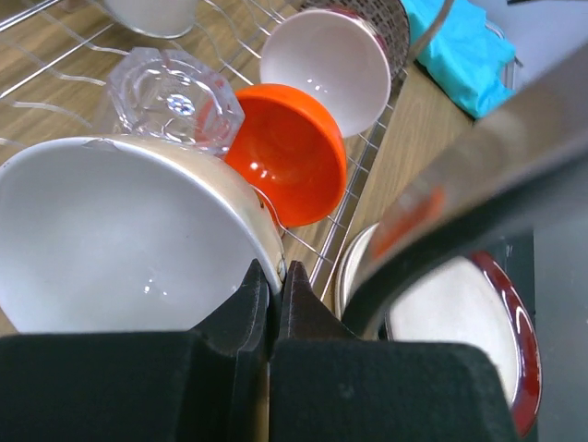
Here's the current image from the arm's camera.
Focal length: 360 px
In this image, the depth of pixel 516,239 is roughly 20.9 inches.
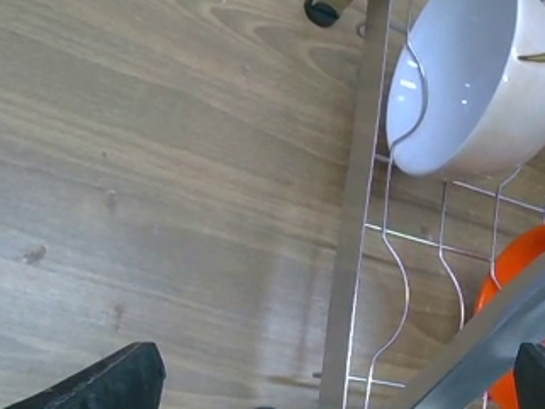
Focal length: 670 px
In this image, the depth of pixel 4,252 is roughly 13.6 inches.
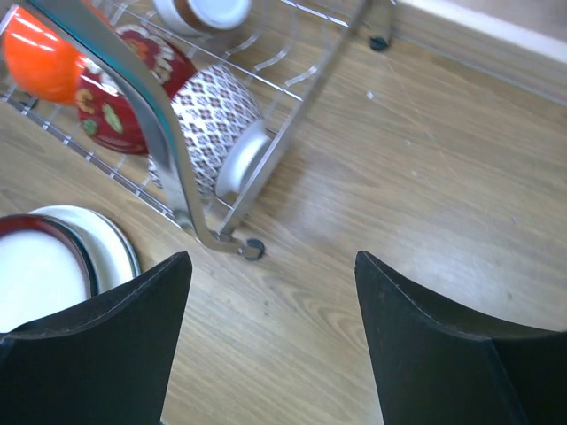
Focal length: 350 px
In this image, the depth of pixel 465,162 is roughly 13.1 inches.
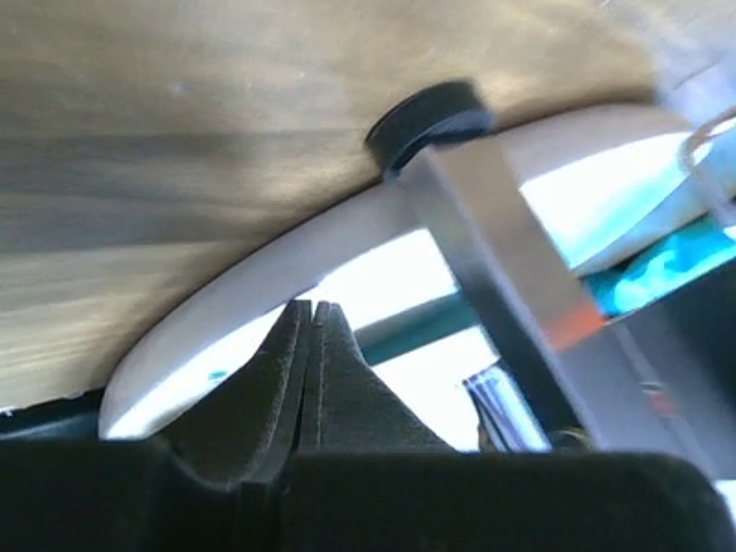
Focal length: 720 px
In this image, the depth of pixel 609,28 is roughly 5.4 inches.
